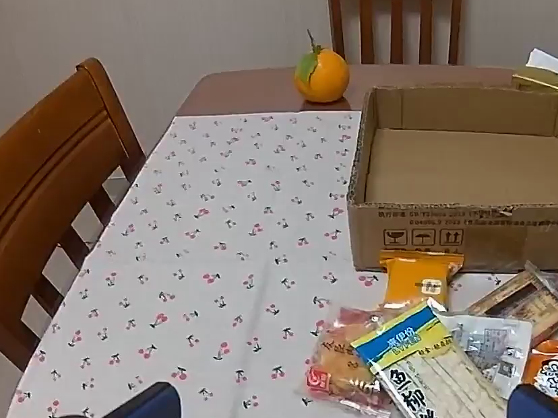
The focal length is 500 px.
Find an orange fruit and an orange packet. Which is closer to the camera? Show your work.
Orange fruit: at (322, 73), depth ≈ 66.7 cm
Orange packet: at (419, 276), depth ≈ 41.8 cm
Compare the depths: 41.8 < 66.7
Closer: orange packet
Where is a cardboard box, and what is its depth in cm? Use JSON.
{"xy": [502, 176], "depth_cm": 53.9}
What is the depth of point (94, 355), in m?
0.407
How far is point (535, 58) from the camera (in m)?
0.671
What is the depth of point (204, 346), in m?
0.412
